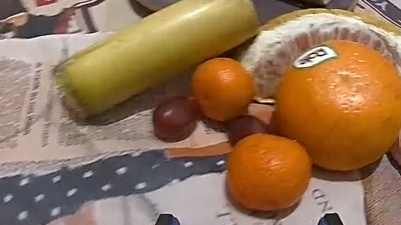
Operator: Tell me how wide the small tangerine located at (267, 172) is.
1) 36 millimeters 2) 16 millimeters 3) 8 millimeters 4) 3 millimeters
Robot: 1
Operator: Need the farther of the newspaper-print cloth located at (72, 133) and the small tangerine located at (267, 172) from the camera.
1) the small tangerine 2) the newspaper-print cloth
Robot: 2
